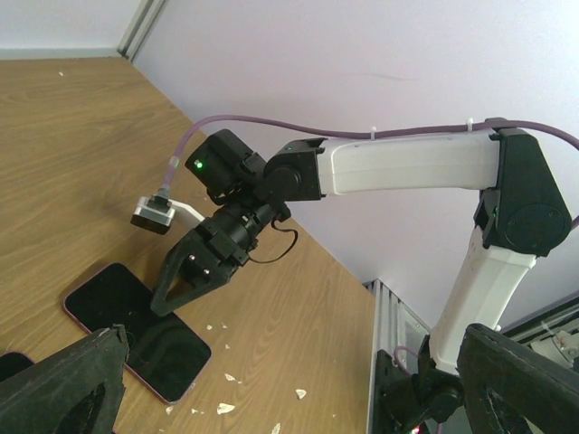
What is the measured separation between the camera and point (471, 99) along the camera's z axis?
2.005 feet

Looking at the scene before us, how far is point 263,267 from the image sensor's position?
1.852 feet

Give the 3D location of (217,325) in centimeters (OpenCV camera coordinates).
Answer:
(-8.6, 12.8, 43.4)

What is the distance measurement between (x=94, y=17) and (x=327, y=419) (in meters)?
0.722

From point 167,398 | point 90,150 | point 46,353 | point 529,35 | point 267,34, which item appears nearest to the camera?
point 46,353

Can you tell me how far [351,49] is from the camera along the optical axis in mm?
625

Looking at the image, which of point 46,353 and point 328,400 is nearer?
point 46,353

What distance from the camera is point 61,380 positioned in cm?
6.8

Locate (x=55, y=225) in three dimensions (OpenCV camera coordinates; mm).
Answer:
(-244, 5, 370)

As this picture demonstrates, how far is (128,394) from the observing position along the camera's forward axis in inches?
12.48

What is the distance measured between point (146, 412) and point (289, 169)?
10.65 inches

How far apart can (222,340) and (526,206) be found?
1.157ft

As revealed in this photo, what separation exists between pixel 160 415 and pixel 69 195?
0.851 ft

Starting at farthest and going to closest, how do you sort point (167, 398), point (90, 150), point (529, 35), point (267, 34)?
point (267, 34)
point (529, 35)
point (90, 150)
point (167, 398)

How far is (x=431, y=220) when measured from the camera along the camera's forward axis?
724 millimetres

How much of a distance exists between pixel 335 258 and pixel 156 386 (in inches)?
21.39

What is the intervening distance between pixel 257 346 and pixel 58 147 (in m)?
0.351

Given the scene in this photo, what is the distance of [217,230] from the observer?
367 mm

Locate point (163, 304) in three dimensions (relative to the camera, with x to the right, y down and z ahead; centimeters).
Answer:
(-12.3, 8.2, 34.9)

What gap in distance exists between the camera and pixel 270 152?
0.744 metres

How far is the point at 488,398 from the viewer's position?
8.3 centimetres

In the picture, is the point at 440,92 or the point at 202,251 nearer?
the point at 202,251

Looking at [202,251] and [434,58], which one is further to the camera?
[434,58]
